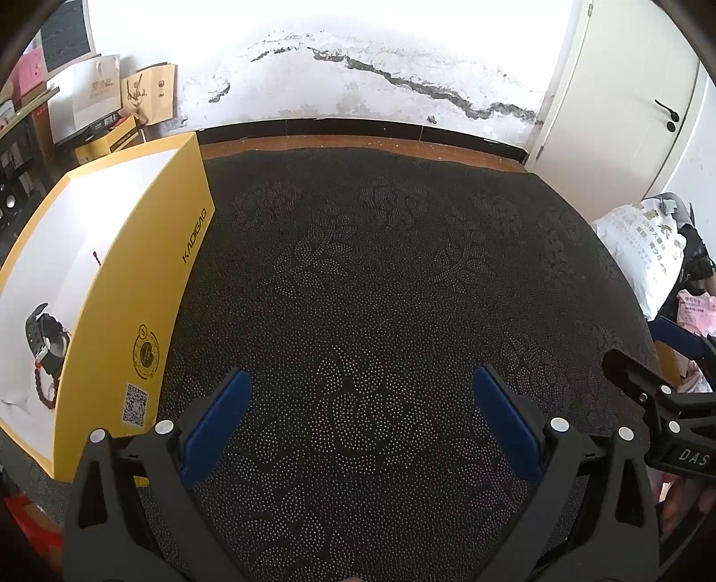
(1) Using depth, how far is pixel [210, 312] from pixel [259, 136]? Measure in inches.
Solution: 58.6 inches or so.
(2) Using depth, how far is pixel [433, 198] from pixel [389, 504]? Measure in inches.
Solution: 13.7 inches or so.
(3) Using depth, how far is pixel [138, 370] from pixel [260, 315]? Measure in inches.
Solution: 4.5 inches or so.
